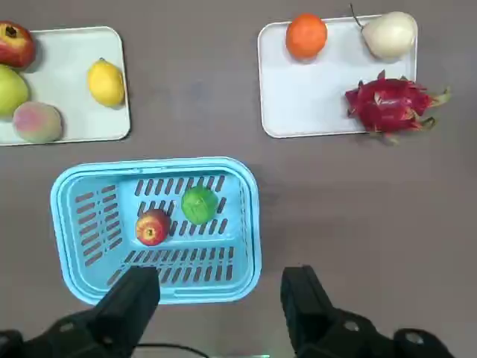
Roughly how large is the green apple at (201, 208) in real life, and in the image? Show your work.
True span ~ 7.5 cm
Edge pixels: (191, 187), (208, 221)
Apparent span = sqrt((208 - 191)**2 + (221 - 187)**2) = 38 px
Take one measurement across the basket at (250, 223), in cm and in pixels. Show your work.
True span ~ 32.2 cm
Edge pixels: (55, 237), (258, 227)
Apparent span = sqrt((258 - 55)**2 + (237 - 227)**2) = 203 px
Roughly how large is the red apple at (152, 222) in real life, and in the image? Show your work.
True span ~ 7.2 cm
Edge pixels: (152, 209), (152, 245)
Apparent span = 245 - 209 = 36 px
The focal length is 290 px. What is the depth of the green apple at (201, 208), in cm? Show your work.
Distance = focal length * true span / apparent span = 290 * 7.5 / 38 = 57.2 cm
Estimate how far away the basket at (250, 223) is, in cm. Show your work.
Distance = focal length * true span / apparent span = 290 * 32.2 / 203 = 46.0 cm
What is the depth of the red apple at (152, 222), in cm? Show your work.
Distance = focal length * true span / apparent span = 290 * 7.2 / 36 = 58.0 cm
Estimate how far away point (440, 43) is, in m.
0.558
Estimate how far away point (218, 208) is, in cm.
62.2
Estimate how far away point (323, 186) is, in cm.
61.1
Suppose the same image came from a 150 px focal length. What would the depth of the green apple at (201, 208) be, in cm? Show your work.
Distance = focal length * true span / apparent span = 150 * 7.5 / 38 = 29.6 cm
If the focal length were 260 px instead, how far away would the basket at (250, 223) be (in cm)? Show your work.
Distance = focal length * true span / apparent span = 260 * 32.2 / 203 = 41.2 cm
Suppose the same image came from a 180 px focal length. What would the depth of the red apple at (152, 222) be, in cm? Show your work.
Distance = focal length * true span / apparent span = 180 * 7.2 / 36 = 36.0 cm
